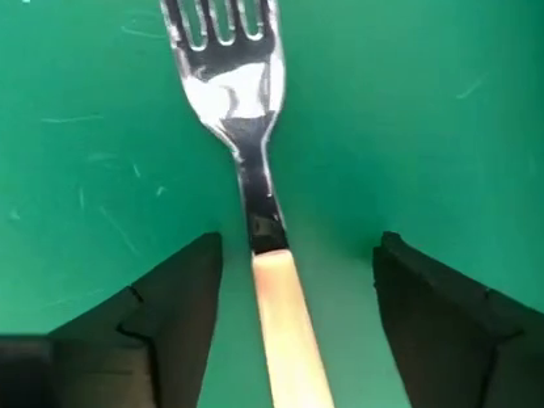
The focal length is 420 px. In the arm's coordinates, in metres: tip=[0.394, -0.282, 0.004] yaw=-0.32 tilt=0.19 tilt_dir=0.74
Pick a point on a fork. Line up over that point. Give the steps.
Fork: pixel (231, 66)
Where the gripper would land: (294, 251)
Offset right in the picture ≈ -0.017 m
Offset up in the picture ≈ 0.045 m
Picture right, in the arm's axes = (cos(yaw), sin(yaw)) = (cos(-0.32), sin(-0.32)) = (0.949, -0.315)
Picture up, in the arm's axes = (-sin(yaw), cos(yaw)) = (0.315, 0.949)
Move = offset right · picture right + offset up · picture up = -0.017 · (0.949, -0.315) + 0.045 · (0.315, 0.949) = (-0.002, 0.048) m
Goal = tip + move = (0.394, -0.282) + (-0.002, 0.048) = (0.392, -0.234) m
Length of the move = √((-0.002)² + 0.048²) = 0.048 m
Lined up to begin with (within 0.02 m)? 0.048 ≥ 0.02, so no
